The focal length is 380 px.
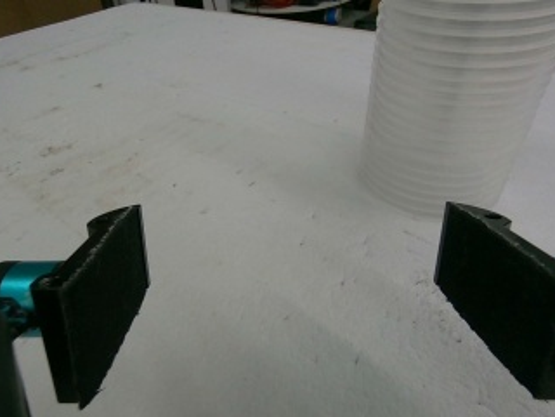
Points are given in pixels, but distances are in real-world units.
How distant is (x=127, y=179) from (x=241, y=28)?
311 mm

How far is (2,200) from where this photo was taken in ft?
0.678

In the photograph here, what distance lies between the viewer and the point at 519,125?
0.163m

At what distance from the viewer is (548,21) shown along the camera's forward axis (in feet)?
0.440

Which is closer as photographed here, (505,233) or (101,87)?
(505,233)

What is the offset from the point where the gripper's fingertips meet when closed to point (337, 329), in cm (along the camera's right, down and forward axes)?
(2.1, 3.9, 3.0)

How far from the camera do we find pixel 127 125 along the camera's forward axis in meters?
0.272

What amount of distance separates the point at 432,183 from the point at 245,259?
92mm

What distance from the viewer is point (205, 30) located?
1.487 ft

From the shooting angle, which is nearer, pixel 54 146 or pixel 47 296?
pixel 47 296

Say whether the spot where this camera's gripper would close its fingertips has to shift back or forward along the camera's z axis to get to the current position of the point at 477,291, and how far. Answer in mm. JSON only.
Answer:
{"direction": "back", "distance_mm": 24}

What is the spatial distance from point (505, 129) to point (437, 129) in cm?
2.7

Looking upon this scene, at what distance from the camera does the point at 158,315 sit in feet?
0.485

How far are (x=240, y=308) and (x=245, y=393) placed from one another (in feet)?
0.110

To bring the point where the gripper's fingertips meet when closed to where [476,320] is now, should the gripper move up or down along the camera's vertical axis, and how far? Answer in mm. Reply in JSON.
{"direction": "down", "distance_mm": 19}

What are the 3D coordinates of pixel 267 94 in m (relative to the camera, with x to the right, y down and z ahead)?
(-0.008, -0.091, 0.302)

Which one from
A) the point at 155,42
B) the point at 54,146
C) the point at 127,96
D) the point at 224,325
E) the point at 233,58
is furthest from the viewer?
the point at 155,42

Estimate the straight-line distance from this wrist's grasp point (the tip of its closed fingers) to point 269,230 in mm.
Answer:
72

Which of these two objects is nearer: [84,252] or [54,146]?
[84,252]

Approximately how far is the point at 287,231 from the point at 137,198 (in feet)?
0.283

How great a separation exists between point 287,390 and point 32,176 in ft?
0.662

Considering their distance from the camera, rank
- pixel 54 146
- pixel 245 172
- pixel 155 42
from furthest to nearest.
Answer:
pixel 155 42
pixel 54 146
pixel 245 172

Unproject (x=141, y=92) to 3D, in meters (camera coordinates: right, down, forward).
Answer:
(-0.118, -0.100, 0.318)

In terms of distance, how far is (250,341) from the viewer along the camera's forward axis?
0.456 ft

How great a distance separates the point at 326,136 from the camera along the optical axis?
250 millimetres

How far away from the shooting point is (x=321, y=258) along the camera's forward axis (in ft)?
0.558

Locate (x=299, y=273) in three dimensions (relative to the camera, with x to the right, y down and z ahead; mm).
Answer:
(9, 28, 163)
